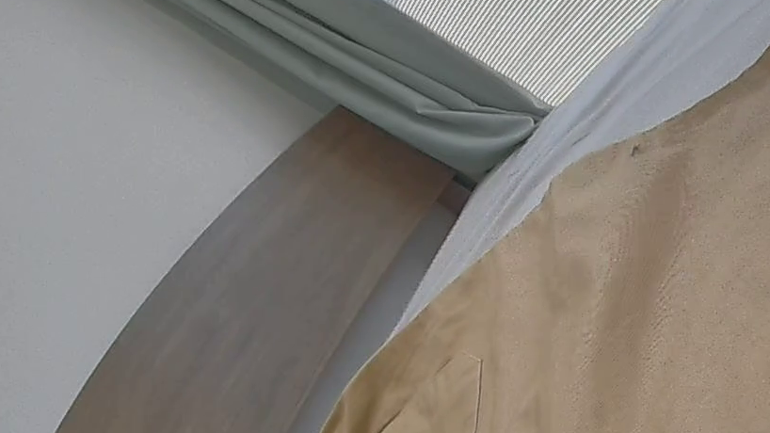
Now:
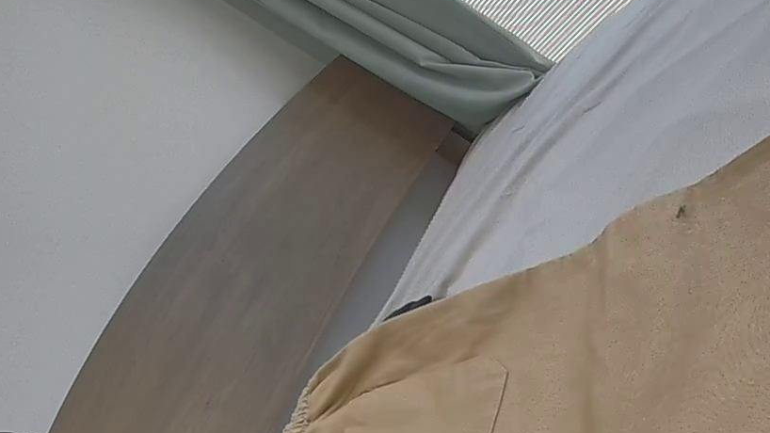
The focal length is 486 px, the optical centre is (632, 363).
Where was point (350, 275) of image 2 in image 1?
[344, 328]
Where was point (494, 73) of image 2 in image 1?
[493, 120]
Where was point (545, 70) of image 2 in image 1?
[544, 114]
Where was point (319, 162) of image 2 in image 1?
[315, 211]
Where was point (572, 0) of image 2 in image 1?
[571, 42]
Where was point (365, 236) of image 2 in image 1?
[361, 288]
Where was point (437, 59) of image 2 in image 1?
[435, 106]
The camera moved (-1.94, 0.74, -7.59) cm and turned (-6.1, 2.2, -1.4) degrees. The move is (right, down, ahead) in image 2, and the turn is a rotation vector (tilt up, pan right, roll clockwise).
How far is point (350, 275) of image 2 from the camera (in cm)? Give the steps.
Same point in image 1: (344, 328)
Lens distortion: too large to triangulate
Depth ≈ 99.6 cm
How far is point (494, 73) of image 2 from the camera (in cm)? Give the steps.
Same point in image 1: (493, 120)
Lens distortion: too large to triangulate
Depth ≈ 109.9 cm
